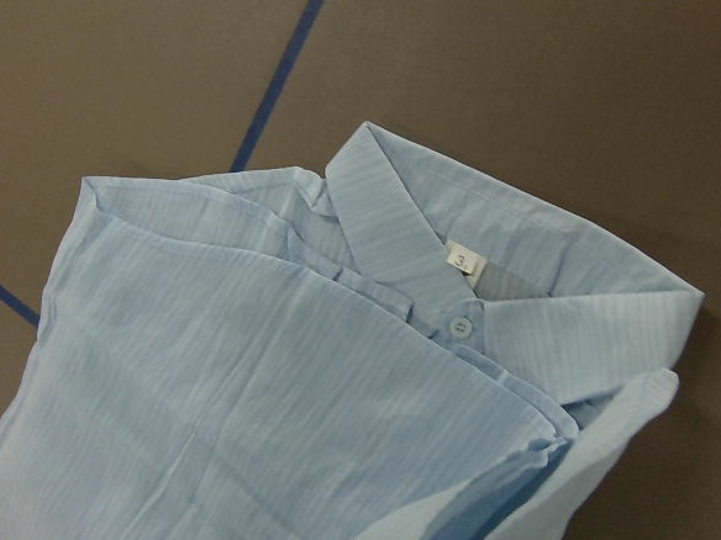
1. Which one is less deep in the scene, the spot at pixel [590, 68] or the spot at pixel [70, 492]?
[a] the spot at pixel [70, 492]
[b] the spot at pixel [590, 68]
b
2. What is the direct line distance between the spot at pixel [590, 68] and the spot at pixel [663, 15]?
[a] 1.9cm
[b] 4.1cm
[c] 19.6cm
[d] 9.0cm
b
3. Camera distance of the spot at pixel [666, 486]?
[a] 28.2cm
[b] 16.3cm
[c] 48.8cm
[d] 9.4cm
a
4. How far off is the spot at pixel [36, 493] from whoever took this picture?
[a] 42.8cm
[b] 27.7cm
a
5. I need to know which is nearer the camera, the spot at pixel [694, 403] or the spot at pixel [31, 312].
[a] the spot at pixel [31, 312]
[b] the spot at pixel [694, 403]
b
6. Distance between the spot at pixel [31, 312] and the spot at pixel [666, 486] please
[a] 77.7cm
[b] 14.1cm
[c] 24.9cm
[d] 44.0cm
d
